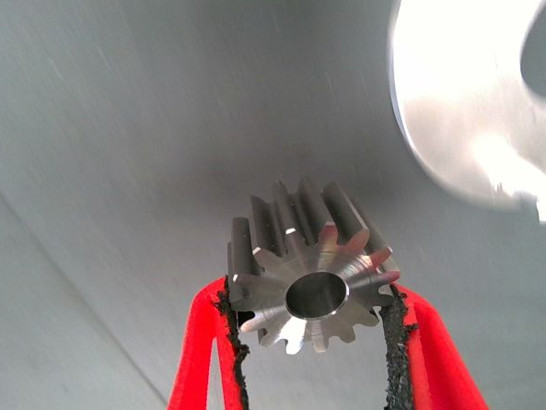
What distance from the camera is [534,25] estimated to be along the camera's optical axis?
0.387 feet

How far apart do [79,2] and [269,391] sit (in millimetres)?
217

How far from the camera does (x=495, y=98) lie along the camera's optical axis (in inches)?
5.01

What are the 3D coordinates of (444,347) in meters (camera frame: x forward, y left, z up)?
(0.072, -0.035, -0.029)

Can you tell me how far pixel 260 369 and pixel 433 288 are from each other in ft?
0.352

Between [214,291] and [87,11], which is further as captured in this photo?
[87,11]

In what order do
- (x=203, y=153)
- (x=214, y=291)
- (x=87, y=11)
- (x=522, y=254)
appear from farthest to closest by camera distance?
(x=522, y=254)
(x=203, y=153)
(x=87, y=11)
(x=214, y=291)

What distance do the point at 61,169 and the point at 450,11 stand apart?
0.481ft

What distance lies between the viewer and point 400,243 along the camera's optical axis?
16.9cm

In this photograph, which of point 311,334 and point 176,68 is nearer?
point 311,334

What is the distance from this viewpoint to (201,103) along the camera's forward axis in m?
0.128

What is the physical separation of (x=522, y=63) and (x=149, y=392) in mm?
241

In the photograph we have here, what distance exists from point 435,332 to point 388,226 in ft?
0.297

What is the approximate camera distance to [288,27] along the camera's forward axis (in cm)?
11.7

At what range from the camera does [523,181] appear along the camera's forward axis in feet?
0.481

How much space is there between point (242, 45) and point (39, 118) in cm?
7.6

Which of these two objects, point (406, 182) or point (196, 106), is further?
point (406, 182)

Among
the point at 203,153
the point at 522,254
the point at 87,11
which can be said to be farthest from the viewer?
the point at 522,254

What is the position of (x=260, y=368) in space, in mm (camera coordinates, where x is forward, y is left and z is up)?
(207, 8, -95)

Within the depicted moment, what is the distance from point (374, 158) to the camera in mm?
143

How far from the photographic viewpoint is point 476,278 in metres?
0.187

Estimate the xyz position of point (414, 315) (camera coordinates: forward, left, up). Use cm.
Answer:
(8.1, -3.2, -2.5)

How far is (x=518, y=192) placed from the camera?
0.149 meters
